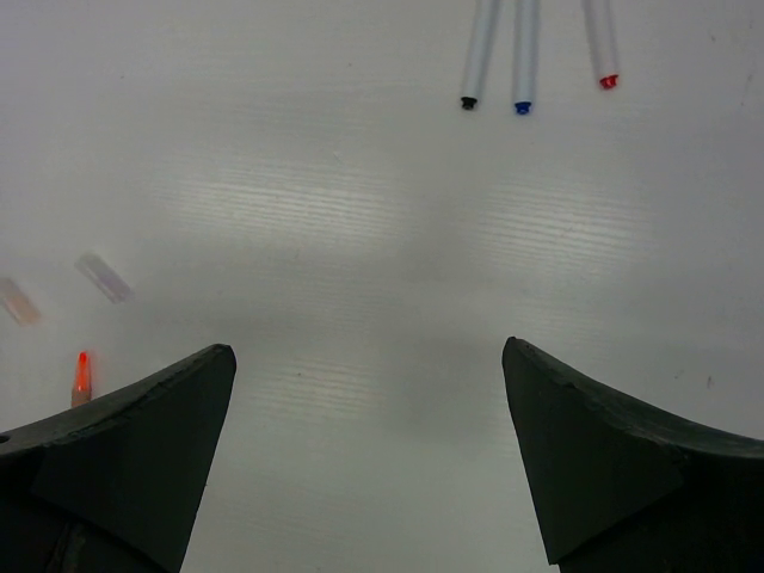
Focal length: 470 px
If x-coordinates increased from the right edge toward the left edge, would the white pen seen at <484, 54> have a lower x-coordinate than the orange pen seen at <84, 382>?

Yes.

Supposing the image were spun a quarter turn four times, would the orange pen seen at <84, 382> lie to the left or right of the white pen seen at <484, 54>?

Left.

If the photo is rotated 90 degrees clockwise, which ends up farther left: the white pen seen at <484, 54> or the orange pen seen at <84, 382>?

The orange pen.

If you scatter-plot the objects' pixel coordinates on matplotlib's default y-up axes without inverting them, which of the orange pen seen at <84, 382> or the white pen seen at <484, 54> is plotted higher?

The orange pen.

